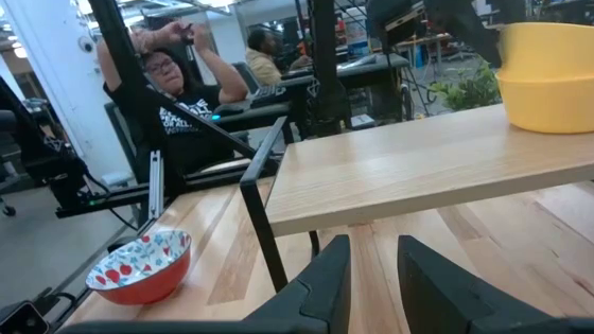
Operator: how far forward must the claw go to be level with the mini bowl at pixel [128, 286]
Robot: 21.6 cm.
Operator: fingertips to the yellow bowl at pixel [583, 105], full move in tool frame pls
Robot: 17.6 cm right, then 2.2 cm up, then 17.2 cm forward.
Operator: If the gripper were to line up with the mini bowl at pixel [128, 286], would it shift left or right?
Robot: Left.
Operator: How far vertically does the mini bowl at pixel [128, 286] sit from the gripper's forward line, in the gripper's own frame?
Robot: 17.8 cm down.
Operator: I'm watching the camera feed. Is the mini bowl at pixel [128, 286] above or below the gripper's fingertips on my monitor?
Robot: Below.
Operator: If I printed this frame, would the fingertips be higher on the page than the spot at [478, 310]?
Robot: Yes.
